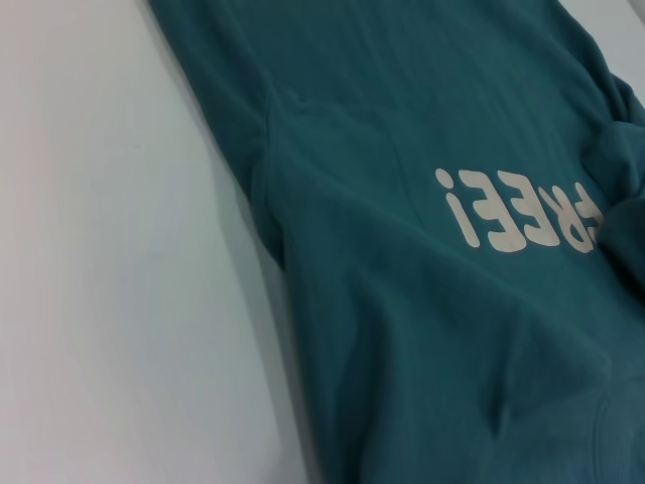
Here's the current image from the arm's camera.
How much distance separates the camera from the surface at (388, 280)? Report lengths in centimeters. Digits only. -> 23.2
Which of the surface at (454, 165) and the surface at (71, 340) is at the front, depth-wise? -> surface at (71, 340)
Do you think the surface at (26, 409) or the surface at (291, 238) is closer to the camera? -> surface at (26, 409)
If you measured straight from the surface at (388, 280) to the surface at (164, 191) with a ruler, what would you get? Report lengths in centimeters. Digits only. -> 8.9
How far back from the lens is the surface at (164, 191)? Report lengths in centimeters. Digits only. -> 22.2
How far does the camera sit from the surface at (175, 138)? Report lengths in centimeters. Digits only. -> 23.8
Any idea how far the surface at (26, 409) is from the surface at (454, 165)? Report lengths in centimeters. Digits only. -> 25.2
